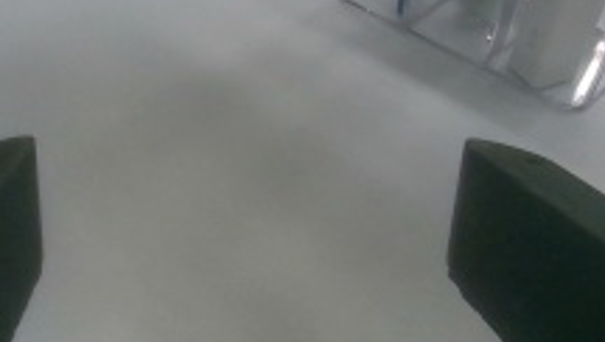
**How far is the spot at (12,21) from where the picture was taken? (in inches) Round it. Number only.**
12

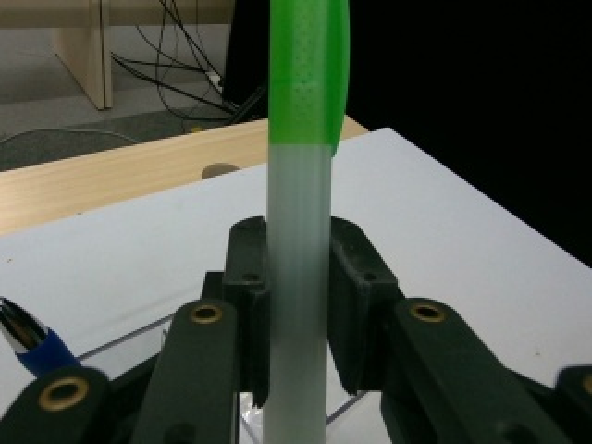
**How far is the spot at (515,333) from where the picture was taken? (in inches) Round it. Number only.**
13

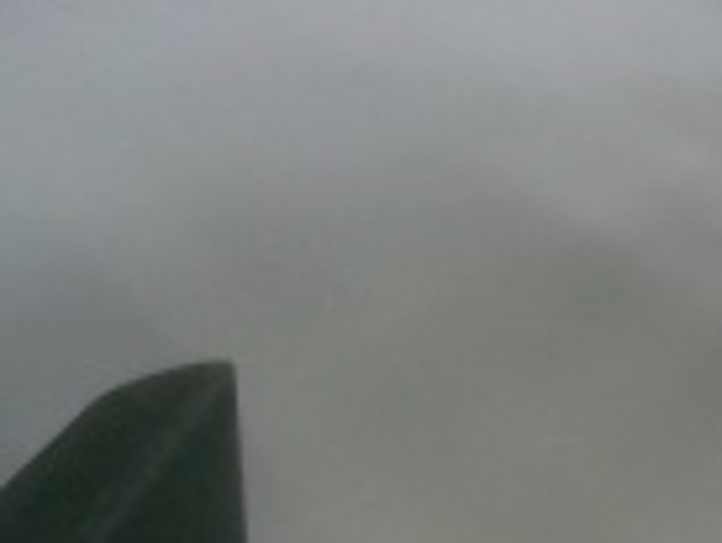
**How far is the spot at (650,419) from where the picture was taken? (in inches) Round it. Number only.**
9

